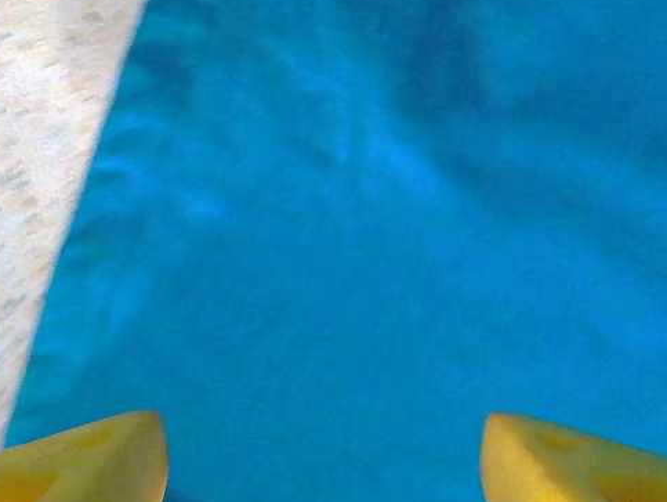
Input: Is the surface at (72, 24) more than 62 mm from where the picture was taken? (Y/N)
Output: Y
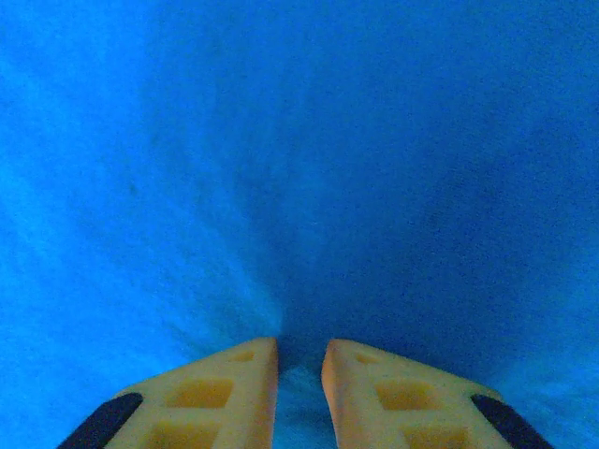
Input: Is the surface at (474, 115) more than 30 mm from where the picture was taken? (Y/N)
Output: Y
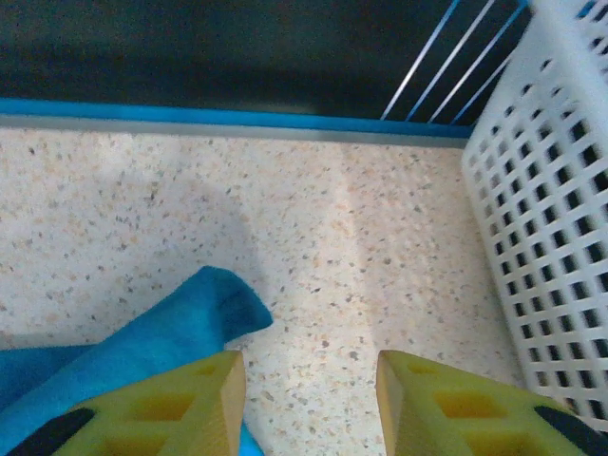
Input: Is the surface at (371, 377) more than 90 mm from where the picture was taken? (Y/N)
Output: Y
